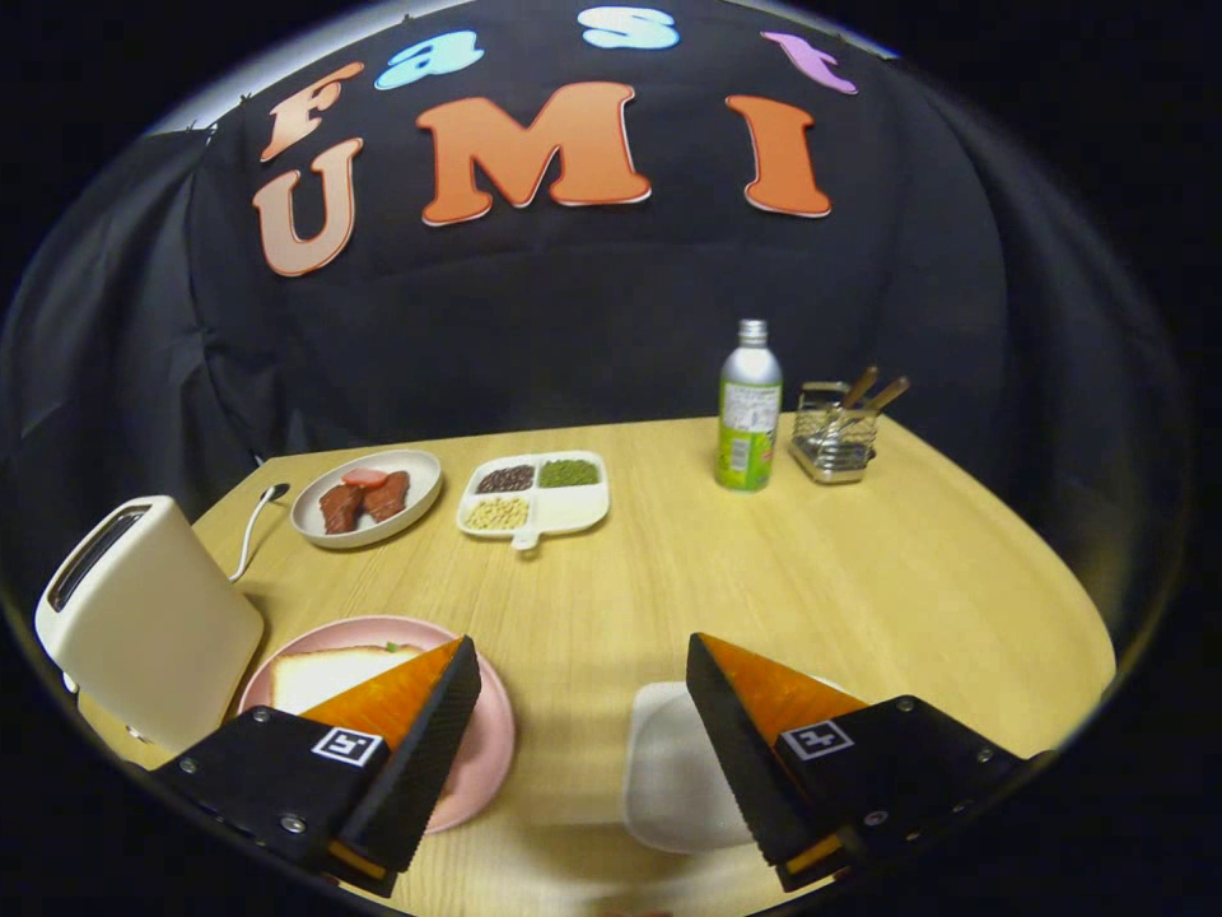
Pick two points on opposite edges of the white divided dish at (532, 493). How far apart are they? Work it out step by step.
True span ≈ 17.2 cm
Edge pixels: (458, 509), (609, 495)
Span in pixels = sqrt((609 - 458)^2 + (509 - 495)^2) = 152 px
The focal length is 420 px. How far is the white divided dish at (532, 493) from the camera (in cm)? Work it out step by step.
Distance = focal length * true span / span in pixels = 420 * 17.2 / 152 = 47.5 cm
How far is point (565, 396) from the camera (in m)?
0.732
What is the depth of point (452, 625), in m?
0.310
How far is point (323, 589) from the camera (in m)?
0.350
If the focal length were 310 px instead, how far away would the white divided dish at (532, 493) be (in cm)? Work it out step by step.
Distance = focal length * true span / span in pixels = 310 * 17.2 / 152 = 35.1 cm
